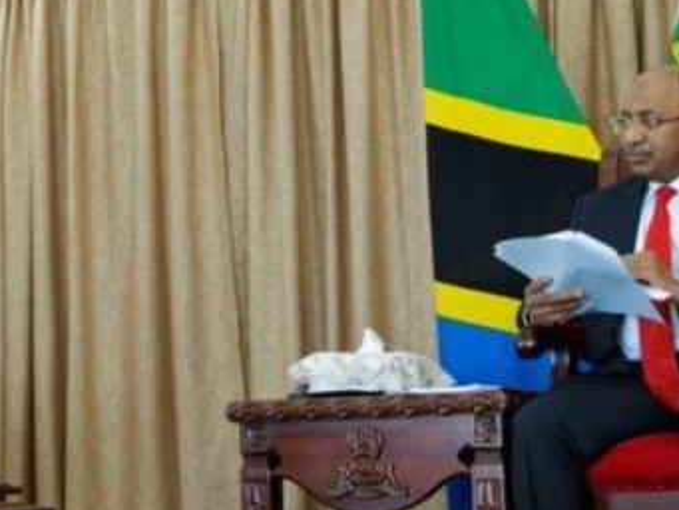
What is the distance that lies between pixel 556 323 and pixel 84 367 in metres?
2.05

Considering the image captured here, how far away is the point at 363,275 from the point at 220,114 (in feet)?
2.23

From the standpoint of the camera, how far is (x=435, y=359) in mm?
4425

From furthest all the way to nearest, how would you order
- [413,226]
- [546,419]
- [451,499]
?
1. [413,226]
2. [451,499]
3. [546,419]

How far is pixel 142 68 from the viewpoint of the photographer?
4912 millimetres

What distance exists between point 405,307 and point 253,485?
1.27 m

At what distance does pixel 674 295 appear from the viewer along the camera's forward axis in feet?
10.0

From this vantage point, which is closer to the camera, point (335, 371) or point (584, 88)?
point (335, 371)

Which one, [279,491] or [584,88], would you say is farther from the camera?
[584,88]

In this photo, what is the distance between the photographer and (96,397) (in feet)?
16.0

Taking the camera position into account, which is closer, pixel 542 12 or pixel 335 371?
pixel 335 371

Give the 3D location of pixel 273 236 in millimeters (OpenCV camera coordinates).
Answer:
(-185, -53, 4661)

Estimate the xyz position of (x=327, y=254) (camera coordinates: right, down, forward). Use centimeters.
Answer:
(-3, 0, 459)

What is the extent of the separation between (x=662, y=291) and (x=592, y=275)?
166 millimetres

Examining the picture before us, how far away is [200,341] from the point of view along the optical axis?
15.6 ft

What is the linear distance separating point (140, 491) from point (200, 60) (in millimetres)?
1267

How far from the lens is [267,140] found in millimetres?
4702

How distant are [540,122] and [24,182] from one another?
1.85 metres

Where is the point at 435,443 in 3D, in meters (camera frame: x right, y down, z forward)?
(0.18, 0.35, 3.14)

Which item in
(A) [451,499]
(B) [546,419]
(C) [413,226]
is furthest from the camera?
(C) [413,226]

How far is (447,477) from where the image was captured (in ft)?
10.2

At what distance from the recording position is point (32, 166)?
5.04 metres

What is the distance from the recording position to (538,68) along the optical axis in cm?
395
